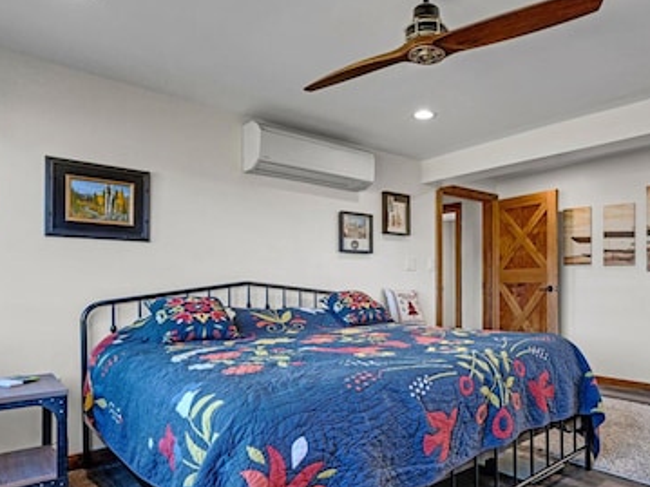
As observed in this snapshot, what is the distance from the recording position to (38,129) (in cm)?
327

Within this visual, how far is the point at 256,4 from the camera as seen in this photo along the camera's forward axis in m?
2.49

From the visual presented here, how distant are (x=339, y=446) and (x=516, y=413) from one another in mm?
1087

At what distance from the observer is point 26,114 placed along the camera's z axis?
324cm

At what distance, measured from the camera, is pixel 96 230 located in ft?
11.0

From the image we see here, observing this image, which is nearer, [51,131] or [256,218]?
[51,131]

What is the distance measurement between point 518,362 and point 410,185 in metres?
3.19

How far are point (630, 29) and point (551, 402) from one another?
6.73 feet

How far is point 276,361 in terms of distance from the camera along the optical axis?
2.08 metres

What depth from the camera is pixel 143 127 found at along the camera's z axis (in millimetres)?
3637

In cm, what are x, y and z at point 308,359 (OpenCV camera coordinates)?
(-5, 52, 212)

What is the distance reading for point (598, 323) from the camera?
450 cm

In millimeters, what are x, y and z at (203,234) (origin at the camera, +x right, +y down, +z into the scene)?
(-856, -49, 3785)

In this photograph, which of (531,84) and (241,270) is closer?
(531,84)

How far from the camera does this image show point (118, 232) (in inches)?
135

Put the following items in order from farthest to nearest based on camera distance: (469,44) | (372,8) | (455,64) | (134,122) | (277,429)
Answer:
1. (134,122)
2. (455,64)
3. (372,8)
4. (469,44)
5. (277,429)

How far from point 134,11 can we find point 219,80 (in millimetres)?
806

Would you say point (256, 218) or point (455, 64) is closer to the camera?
point (455, 64)

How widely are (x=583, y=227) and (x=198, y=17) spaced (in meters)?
4.11

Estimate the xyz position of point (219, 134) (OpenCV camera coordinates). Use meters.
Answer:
(-0.75, -0.82, 3.94)

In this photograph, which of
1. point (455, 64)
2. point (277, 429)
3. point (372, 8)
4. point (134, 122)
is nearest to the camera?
point (277, 429)

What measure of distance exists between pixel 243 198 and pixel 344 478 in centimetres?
285

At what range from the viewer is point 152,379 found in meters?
2.06
